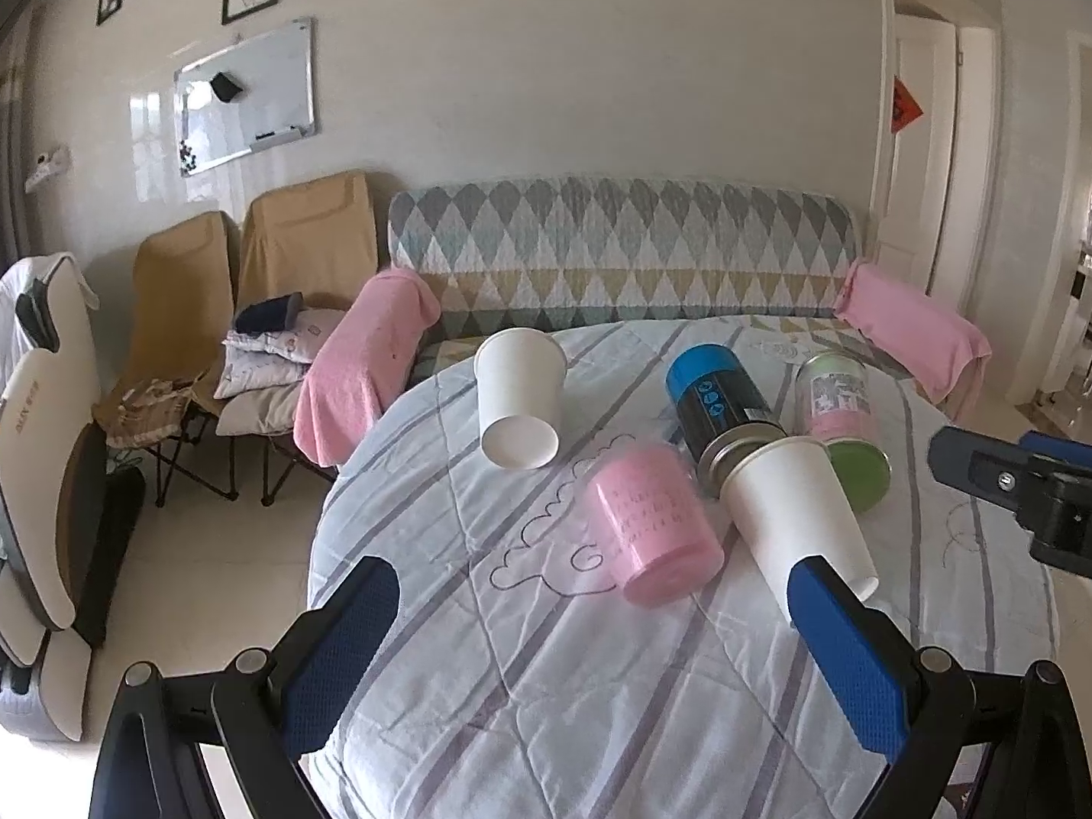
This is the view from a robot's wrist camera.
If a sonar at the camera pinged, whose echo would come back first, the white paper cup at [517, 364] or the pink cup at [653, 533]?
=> the pink cup
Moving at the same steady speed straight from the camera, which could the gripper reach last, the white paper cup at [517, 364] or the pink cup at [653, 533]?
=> the white paper cup
